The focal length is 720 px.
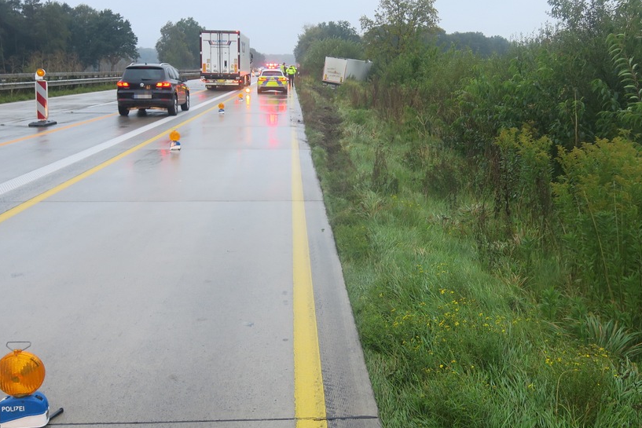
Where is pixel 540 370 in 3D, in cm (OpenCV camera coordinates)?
(125, 89, 405)

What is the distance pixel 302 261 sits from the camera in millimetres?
7079

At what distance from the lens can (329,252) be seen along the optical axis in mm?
7429

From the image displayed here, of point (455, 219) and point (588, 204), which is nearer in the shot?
point (588, 204)

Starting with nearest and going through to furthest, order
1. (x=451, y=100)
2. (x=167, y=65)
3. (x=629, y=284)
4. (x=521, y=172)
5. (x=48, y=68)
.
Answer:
(x=629, y=284) < (x=521, y=172) < (x=451, y=100) < (x=167, y=65) < (x=48, y=68)

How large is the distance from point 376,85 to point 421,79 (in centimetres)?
622

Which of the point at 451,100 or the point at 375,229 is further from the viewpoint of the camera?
the point at 451,100

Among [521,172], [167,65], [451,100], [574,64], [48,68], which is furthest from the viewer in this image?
[48,68]

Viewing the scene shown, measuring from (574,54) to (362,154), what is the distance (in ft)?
19.2

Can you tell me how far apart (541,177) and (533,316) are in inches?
106

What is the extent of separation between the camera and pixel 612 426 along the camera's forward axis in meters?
3.45

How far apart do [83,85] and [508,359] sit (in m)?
47.3

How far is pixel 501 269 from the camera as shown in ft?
20.7

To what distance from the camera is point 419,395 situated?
3892 millimetres

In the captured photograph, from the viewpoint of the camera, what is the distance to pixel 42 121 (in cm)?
2112

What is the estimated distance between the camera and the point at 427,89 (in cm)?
1775

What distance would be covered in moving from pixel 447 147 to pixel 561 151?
6.52 meters

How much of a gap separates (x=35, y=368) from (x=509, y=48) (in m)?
14.1

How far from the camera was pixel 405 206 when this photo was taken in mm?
8908

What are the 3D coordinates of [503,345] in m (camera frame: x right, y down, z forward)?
(1.14, 0.83, 4.47)

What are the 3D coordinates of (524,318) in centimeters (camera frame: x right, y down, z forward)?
(145, 74, 508)

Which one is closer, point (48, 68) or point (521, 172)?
point (521, 172)

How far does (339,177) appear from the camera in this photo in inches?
469
